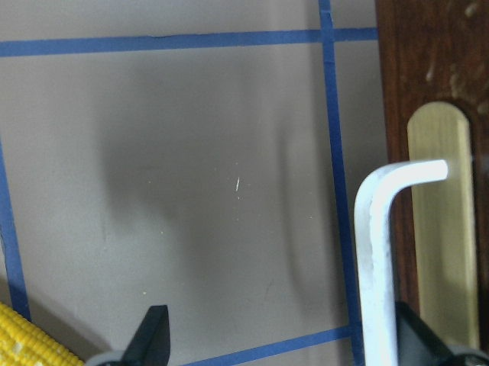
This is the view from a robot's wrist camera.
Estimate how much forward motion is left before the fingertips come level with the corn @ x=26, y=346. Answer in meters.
Roughly 0.043 m ahead of the tips.
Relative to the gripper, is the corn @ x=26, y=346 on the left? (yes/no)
yes
